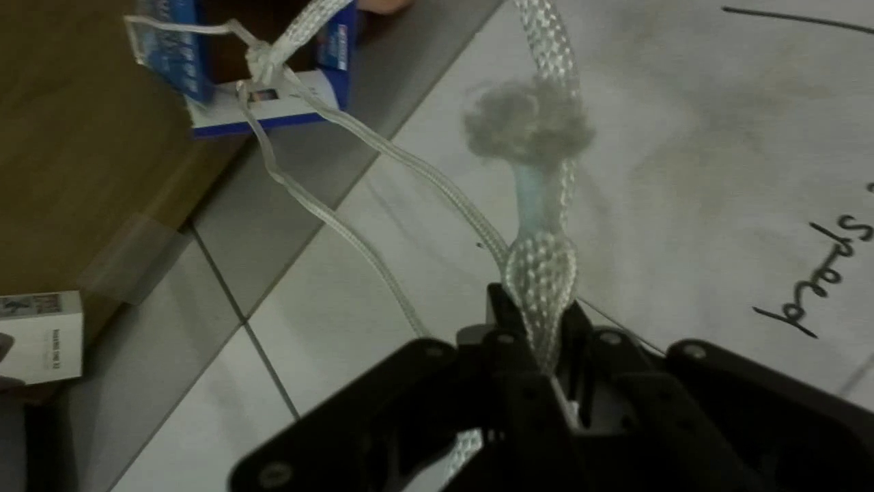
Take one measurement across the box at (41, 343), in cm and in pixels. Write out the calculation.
Physical size ≈ 12.4 cm
Edges: (41, 294), (41, 382)
Size in pixels = 382 - 294 = 88 px
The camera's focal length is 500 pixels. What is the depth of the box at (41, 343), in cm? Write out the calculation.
Depth = focal length × physical size / size in pixels = 500 × 12.4 / 88 = 70.5 cm
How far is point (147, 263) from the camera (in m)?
0.769
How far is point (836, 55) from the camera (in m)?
0.357
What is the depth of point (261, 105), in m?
0.517
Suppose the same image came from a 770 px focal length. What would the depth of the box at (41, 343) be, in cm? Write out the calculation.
Depth = focal length × physical size / size in pixels = 770 × 12.4 / 88 = 108.5 cm
